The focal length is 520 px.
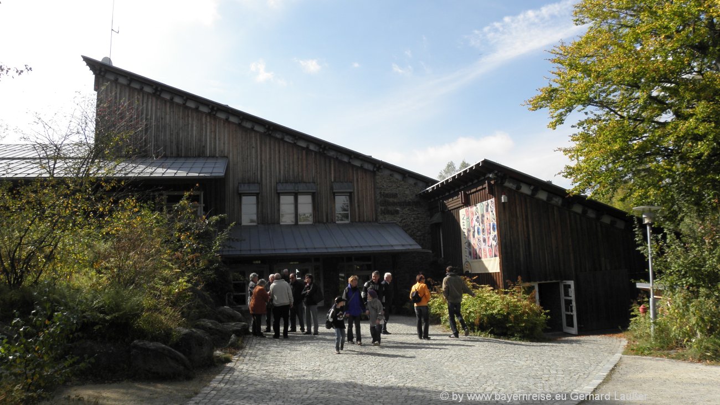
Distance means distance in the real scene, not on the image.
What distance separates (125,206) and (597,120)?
13809 millimetres

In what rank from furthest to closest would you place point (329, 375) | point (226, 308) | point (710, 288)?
point (226, 308) > point (710, 288) > point (329, 375)

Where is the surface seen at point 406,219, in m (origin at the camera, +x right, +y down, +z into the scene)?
(2.03, 0.72, 22.58)

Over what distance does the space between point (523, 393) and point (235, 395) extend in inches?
154

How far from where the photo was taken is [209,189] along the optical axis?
21.2 metres

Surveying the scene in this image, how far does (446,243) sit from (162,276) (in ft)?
39.5

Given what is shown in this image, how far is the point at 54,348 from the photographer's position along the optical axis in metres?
6.95

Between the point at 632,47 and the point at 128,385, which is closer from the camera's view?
the point at 128,385

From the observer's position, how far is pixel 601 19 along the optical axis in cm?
1627

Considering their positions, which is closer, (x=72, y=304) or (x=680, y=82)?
(x=72, y=304)

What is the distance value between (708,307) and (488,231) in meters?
7.32

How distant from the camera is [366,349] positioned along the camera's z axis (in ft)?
35.4

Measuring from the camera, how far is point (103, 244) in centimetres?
1078

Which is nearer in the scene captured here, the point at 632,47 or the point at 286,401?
the point at 286,401

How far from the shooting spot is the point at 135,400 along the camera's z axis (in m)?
6.68

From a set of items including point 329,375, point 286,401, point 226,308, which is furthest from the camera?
point 226,308

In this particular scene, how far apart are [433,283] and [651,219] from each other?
785 cm

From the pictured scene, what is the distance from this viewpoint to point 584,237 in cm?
1675

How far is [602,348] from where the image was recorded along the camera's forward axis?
11594mm

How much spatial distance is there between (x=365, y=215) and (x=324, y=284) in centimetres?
354

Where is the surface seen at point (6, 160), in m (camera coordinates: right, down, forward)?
(-13.53, -1.61, 19.95)

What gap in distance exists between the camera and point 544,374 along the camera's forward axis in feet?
27.5

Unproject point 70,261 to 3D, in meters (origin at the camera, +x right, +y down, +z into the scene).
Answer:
(-5.58, 1.14, 10.02)
